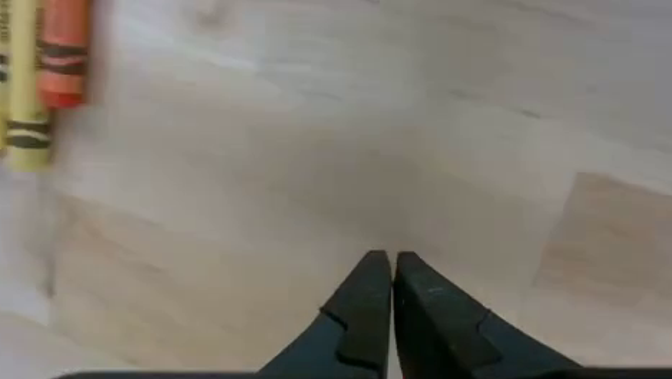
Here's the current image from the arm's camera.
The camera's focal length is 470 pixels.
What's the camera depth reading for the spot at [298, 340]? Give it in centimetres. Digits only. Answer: 6
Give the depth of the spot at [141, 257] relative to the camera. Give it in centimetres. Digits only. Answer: 13
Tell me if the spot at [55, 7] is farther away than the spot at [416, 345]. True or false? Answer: True.
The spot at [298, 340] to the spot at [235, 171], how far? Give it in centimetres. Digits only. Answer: 6
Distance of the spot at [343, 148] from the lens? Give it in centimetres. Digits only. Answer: 11
